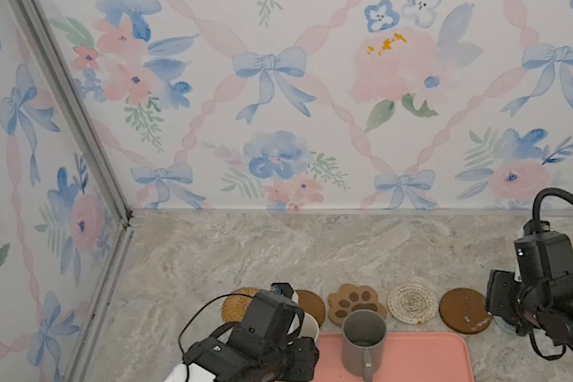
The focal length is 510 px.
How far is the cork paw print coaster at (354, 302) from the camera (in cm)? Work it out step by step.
Endpoints: (328, 308), (379, 296)
Actual size ≈ 11.0 cm
Size in the image = √((379 − 328)² + (308 − 296)²) = 52 px
Depth = focal length × actual size ÷ size in the image = 510 × 11.0 ÷ 52 = 107.9 cm
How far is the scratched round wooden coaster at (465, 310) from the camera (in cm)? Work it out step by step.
Endpoints: (446, 291), (484, 330)
Actual size ≈ 11.3 cm
Size in the image = √((484 − 446)² + (330 − 291)²) = 54 px
Depth = focal length × actual size ÷ size in the image = 510 × 11.3 ÷ 54 = 106.7 cm
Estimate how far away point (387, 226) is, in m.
1.209
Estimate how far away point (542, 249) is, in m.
0.622
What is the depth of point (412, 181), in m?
1.204
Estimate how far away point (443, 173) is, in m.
1.186
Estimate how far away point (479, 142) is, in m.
1.118
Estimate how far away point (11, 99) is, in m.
0.850
